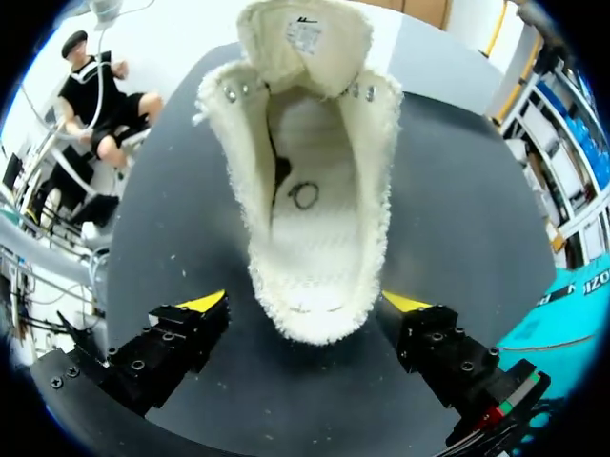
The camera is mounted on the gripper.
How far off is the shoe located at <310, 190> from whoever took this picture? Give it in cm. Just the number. 15.1
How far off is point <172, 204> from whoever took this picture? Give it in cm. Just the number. 15.6
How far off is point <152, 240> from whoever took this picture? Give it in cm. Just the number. 14.2
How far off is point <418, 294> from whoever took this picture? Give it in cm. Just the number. 13.1
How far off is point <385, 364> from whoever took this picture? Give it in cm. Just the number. 11.1
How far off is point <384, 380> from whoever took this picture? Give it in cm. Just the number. 10.5
